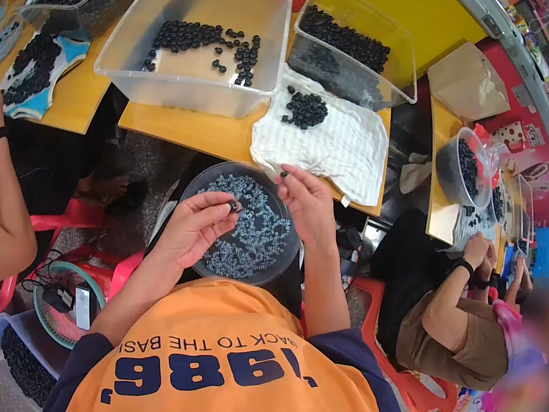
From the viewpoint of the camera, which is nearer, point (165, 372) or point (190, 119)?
point (165, 372)

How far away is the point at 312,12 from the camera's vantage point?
20.02 inches

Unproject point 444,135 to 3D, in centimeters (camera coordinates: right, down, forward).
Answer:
(54.3, -22.6, 62.5)

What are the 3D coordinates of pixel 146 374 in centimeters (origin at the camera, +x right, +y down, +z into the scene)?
(-12.7, 16.9, 17.9)

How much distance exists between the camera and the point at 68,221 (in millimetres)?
484

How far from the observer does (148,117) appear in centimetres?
41.2

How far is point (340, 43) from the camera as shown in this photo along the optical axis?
1.829 ft

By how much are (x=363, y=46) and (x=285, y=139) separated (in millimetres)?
407

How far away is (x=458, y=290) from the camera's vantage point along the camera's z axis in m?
0.500

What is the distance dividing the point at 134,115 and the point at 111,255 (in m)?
0.608

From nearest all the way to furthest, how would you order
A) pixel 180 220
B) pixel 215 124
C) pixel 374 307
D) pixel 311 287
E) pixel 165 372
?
pixel 165 372
pixel 180 220
pixel 311 287
pixel 215 124
pixel 374 307

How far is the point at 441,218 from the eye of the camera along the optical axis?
1.870ft

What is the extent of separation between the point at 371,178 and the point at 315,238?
266 millimetres

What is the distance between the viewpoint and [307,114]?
0.490 meters

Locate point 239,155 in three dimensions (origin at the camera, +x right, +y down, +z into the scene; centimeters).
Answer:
(-6.5, -9.4, 45.3)

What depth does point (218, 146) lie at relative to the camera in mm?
445

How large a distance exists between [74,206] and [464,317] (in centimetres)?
104.2

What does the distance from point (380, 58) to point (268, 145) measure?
1.506 feet

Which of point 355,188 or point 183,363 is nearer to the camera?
point 183,363

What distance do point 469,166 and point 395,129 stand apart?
25.89 inches

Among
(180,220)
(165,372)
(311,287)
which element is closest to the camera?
(165,372)

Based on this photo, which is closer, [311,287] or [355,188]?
[311,287]

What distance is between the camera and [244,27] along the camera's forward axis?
1.595 feet
